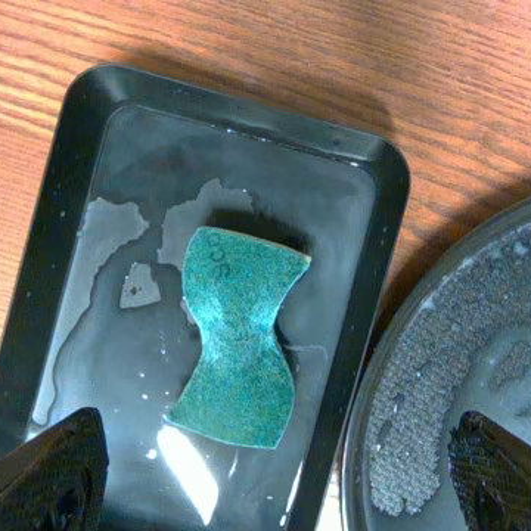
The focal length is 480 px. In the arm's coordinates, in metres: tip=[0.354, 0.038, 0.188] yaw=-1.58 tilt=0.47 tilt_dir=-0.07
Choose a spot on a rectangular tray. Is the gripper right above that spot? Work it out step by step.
Rectangular tray: at (179, 157)
Where the gripper would land: (266, 331)
Error right in the image: about -0.054 m
Error up in the image: about 0.102 m
Image right, in the arm's axes = (cos(yaw), sin(yaw)) = (cos(-1.58), sin(-1.58)) = (-0.009, -1.000)
Image up, in the arm's axes = (-sin(yaw), cos(yaw)) = (1.000, -0.009)
Move = error right * image right + error up * image up = -0.054 * (-0.009, -1.000) + 0.102 * (1.000, -0.009) = (0.102, 0.053) m
New position = tip + move = (0.354, 0.038) + (0.102, 0.053) = (0.456, 0.091) m
Length of the move = sqrt(0.102^2 + 0.053^2) = 0.115 m
Lined up (within 0.02 m)? 0.115 >= 0.02, so no
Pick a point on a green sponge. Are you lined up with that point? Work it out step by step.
Green sponge: at (244, 270)
Where the gripper would land: (266, 331)
Error right in the image: about -0.012 m
Error up in the image: about 0.033 m
Image right, in the arm's axes = (cos(yaw), sin(yaw)) = (cos(-1.58), sin(-1.58)) = (-0.009, -1.000)
Image up, in the arm's axes = (-sin(yaw), cos(yaw)) = (1.000, -0.009)
Move = error right * image right + error up * image up = -0.012 * (-0.009, -1.000) + 0.033 * (1.000, -0.009) = (0.033, 0.012) m
New position = tip + move = (0.354, 0.038) + (0.033, 0.012) = (0.387, 0.050) m
Length of the move = sqrt(0.033^2 + 0.012^2) = 0.035 m
Lined up (within 0.02 m)? 0.035 >= 0.02, so no
